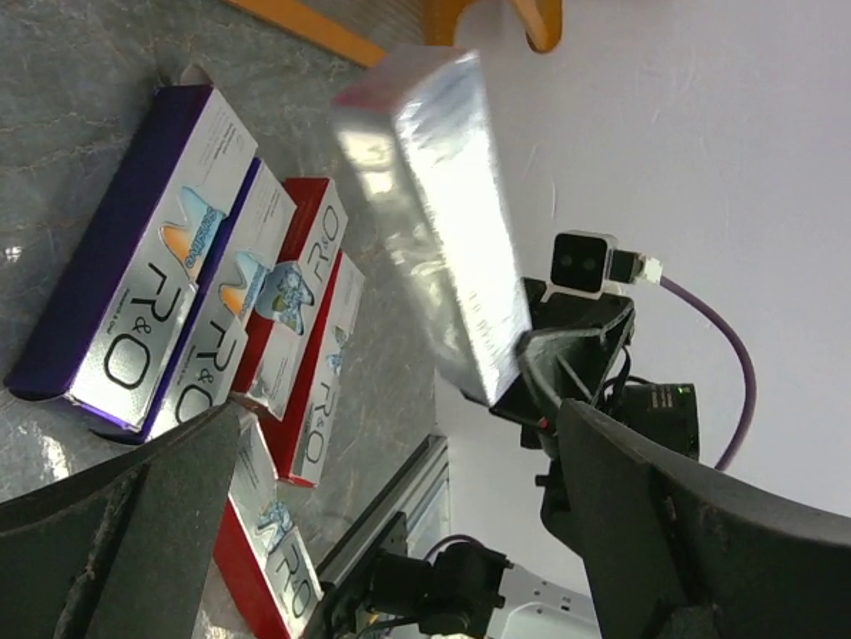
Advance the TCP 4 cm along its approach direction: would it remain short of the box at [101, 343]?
Yes
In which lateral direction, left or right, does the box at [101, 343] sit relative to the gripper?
Left
